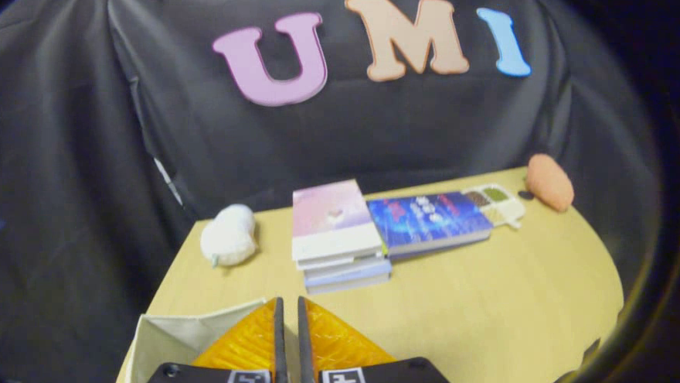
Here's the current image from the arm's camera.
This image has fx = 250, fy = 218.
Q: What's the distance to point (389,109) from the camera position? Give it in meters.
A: 0.732 meters
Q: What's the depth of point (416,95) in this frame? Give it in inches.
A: 27.7 inches
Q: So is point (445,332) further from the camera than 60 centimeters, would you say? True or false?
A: false
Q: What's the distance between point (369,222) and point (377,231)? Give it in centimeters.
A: 3.4 centimeters
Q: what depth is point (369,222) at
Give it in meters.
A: 0.476 meters
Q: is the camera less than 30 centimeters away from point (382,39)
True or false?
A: false
